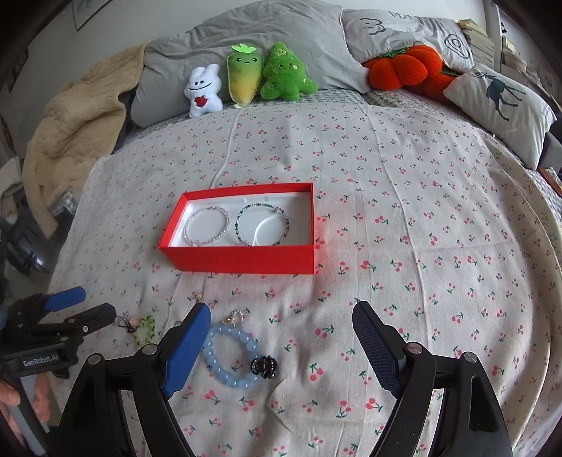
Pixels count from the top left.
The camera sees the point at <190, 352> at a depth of 3.1 in.
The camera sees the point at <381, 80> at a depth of 20.4 in.
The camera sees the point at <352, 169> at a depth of 13.2 in.
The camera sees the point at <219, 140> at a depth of 16.2 in.
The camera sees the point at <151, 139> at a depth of 17.6 in.
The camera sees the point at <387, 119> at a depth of 15.1 in.
